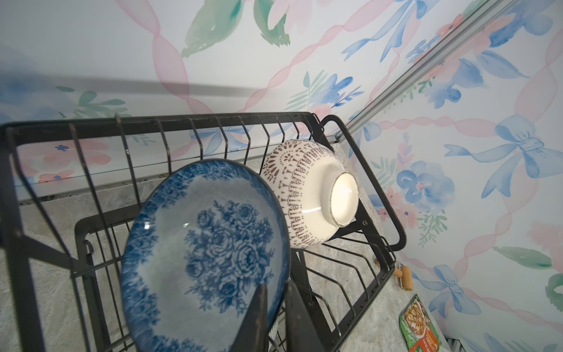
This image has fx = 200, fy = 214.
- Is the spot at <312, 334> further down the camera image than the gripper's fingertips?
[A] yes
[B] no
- [A] yes
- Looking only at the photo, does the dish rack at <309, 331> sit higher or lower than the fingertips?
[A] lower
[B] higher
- [A] lower
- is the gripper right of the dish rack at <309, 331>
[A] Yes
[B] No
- [B] No
